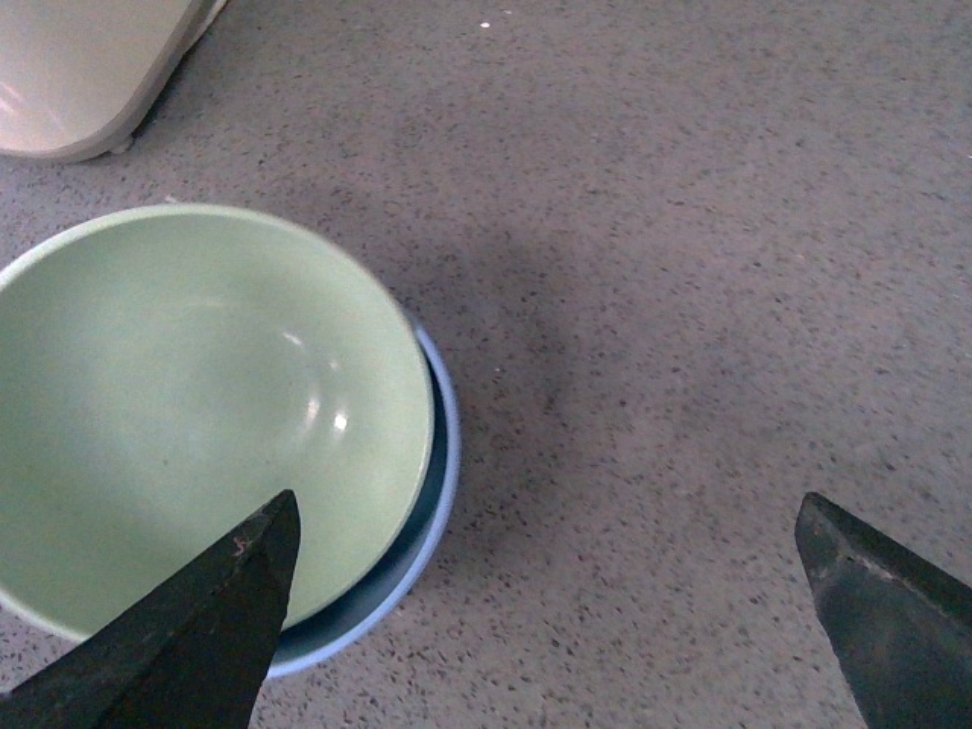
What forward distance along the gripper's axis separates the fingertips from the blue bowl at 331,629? 42 mm
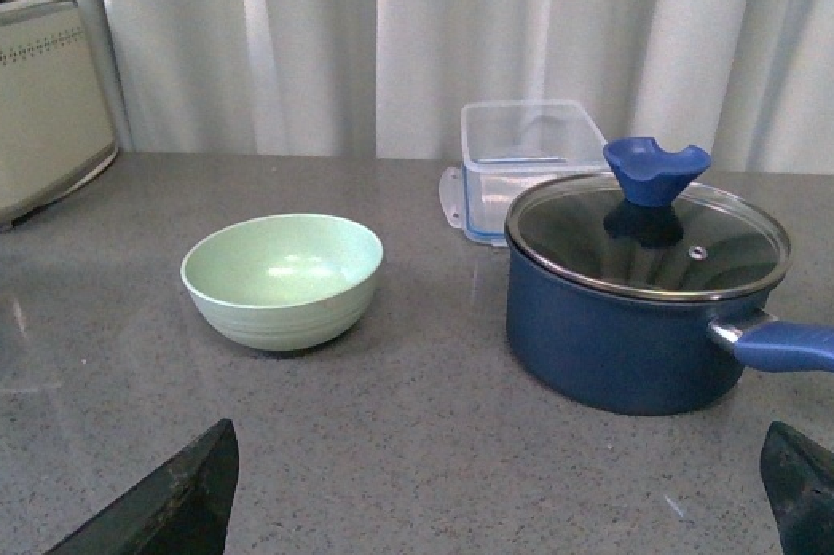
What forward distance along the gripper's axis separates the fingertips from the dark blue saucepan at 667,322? 212 mm
